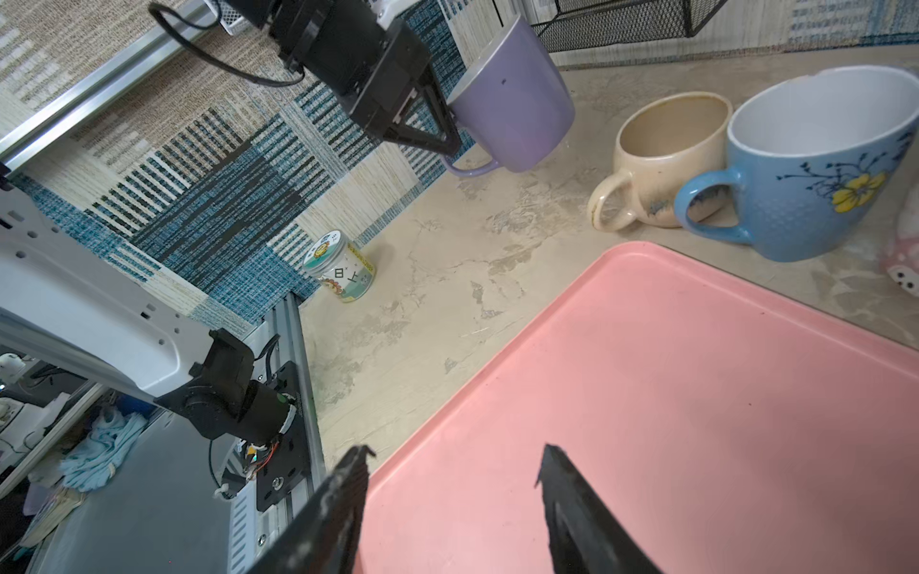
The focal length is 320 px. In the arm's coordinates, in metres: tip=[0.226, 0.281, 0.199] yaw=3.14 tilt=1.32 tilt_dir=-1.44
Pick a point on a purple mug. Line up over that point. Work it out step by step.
Purple mug: at (517, 94)
Spot straight below the gripper: (588, 563)
Offset right in the image ≈ 0.061 m (measured parallel to the ground, though from here the point appears left of the landing spot)
Offset up in the image ≈ 0.239 m
Image right, in the arm's axes = (cos(yaw), sin(yaw)) = (cos(3.14), sin(3.14)) = (-1.000, 0.002)
Image up, in the arm's axes = (-sin(yaw), cos(yaw)) = (-0.002, -1.000)
Move = offset right * image right + offset up * image up = 0.061 * (-1.000, 0.002) + 0.239 * (-0.002, -1.000) = (-0.061, -0.239) m
New position = tip + move = (0.226, 0.281) + (-0.061, -0.239) = (0.165, 0.042) m
Distance to move = sqrt((-0.061)^2 + (-0.239)^2) = 0.247 m
Lined up before moving (within 0.02 m)? 0.247 >= 0.02, so no
